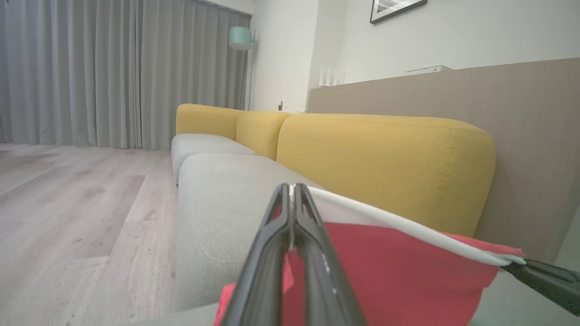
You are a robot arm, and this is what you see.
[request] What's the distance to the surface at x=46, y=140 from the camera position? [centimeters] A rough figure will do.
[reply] 257 centimeters, roughly.
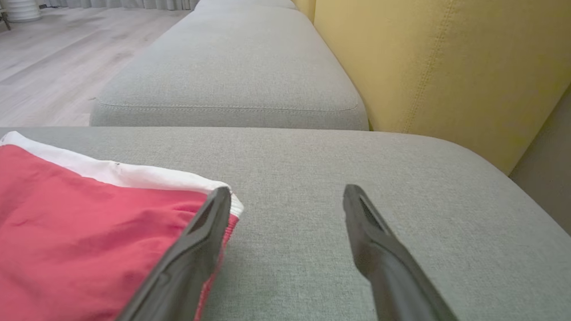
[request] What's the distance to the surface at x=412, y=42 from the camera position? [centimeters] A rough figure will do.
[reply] 49 centimeters, roughly.
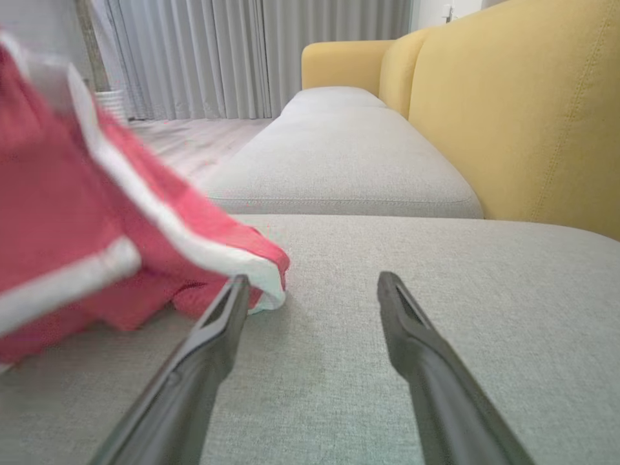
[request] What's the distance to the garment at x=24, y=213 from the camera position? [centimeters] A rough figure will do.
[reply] 16 centimeters, roughly.
